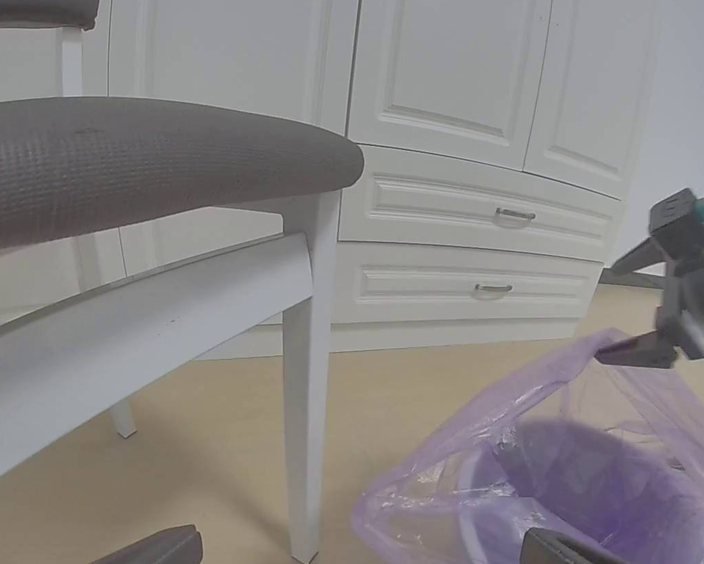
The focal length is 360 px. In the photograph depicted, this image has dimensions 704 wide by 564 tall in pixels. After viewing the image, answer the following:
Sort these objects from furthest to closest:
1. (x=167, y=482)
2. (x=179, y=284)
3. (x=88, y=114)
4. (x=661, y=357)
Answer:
(x=167, y=482) > (x=661, y=357) > (x=179, y=284) > (x=88, y=114)

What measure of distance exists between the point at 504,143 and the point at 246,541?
0.840 m

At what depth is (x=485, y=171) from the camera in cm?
71.4

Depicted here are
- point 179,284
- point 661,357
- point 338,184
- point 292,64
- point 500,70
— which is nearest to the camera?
point 179,284

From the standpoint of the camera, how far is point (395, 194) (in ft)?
2.252

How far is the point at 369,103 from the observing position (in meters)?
0.617

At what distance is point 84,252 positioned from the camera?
388 mm

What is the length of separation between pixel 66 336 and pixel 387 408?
60.7cm

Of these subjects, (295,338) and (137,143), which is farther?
(295,338)

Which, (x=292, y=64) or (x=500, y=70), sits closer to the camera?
(x=292, y=64)

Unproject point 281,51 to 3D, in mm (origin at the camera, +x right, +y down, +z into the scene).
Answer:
(-114, -386, 548)

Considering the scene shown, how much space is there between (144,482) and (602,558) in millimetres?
559

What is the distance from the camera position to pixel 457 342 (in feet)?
2.916

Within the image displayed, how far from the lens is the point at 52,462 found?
0.410m

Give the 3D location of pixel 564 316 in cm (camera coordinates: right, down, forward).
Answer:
(62.5, 7.9, 94.7)

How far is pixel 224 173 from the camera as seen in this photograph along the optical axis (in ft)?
0.372

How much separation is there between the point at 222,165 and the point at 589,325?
1.389 meters

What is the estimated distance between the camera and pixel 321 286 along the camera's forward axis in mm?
223

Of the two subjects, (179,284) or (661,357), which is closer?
(179,284)

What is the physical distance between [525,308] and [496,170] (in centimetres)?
38.4

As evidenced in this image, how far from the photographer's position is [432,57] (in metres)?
0.611

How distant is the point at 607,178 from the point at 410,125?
1.868 ft

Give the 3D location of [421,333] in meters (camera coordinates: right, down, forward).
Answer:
(0.169, 0.122, 0.849)
